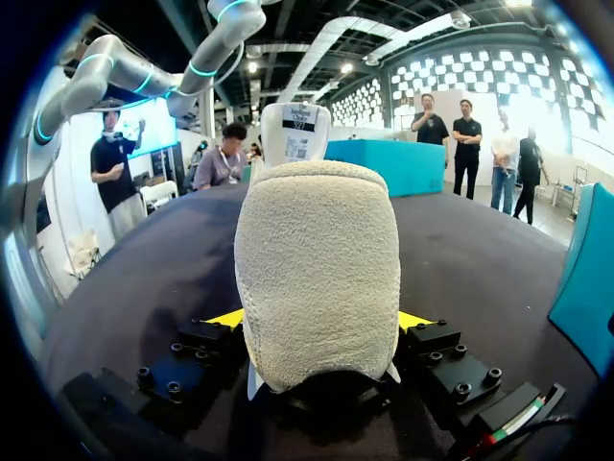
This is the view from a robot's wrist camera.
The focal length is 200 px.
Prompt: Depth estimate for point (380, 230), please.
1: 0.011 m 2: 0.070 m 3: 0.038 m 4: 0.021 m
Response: 2: 0.070 m

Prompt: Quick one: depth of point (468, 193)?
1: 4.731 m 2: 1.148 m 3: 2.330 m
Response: 3: 2.330 m

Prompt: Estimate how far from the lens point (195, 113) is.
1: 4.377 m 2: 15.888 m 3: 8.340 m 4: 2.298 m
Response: 1: 4.377 m

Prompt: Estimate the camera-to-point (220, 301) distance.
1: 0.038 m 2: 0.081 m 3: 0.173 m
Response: 3: 0.173 m

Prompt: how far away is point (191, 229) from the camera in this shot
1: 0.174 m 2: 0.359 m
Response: 2: 0.359 m

